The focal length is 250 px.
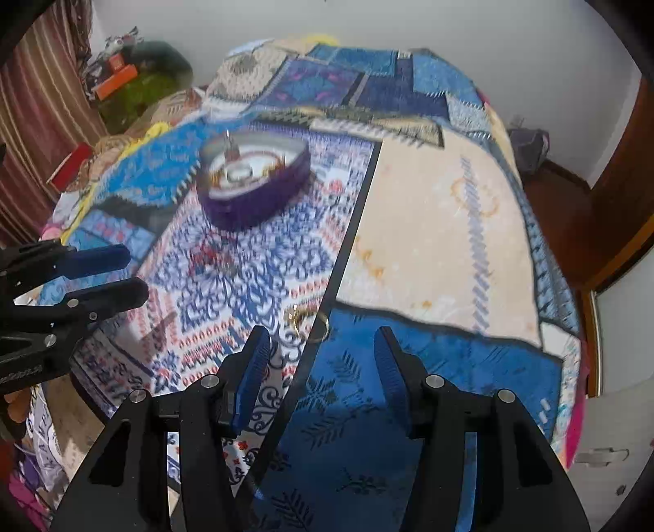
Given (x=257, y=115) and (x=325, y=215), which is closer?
(x=325, y=215)

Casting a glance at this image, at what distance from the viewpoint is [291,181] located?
7.41 inches

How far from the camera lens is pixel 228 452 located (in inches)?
3.53

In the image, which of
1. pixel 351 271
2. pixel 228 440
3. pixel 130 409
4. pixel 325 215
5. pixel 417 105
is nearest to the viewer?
pixel 130 409

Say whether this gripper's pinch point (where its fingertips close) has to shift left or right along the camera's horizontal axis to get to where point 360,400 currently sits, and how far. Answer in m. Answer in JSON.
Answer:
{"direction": "right", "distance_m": 0.019}

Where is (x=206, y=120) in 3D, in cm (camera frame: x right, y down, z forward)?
(-21.9, -29.1, 39.4)

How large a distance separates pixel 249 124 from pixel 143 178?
14.8 centimetres

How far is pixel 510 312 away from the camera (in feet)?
0.470

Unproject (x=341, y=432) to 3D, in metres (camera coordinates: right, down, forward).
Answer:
(0.010, 0.072, 0.096)

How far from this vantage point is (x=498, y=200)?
203 millimetres

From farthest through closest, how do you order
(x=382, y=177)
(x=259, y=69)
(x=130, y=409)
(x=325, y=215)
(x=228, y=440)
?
1. (x=259, y=69)
2. (x=382, y=177)
3. (x=325, y=215)
4. (x=228, y=440)
5. (x=130, y=409)

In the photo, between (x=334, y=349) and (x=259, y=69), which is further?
(x=259, y=69)

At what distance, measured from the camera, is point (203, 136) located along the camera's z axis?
0.971 ft

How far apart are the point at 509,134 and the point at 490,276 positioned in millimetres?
1379

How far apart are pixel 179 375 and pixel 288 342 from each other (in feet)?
0.227

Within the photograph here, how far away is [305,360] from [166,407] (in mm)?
75

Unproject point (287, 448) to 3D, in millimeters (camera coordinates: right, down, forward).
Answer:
(-14, 78, 91)

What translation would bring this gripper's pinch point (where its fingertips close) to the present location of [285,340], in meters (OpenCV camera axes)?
(-0.019, 0.001, 0.004)

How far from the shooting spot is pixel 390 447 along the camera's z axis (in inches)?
3.52

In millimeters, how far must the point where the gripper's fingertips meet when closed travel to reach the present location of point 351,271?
53

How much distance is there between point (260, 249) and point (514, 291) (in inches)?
7.71

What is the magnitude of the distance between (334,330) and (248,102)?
1.719ft

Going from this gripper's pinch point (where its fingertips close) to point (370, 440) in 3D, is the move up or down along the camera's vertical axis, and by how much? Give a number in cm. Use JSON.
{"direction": "down", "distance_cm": 3.9}

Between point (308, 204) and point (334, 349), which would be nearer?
point (334, 349)

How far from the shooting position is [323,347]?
5.12 inches

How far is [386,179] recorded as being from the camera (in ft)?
0.702

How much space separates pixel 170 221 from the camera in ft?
0.670
